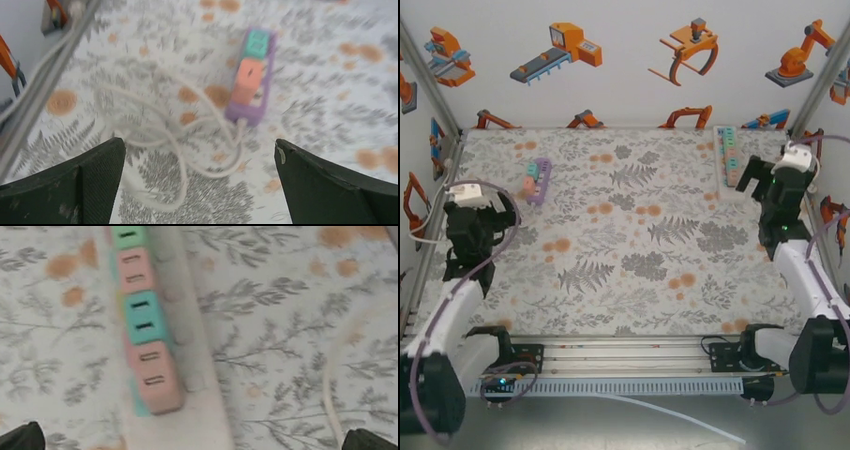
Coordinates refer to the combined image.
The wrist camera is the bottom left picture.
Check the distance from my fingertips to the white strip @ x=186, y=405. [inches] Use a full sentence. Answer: Measured from the fingertips, the white strip @ x=186, y=405 is 8.3 in away.
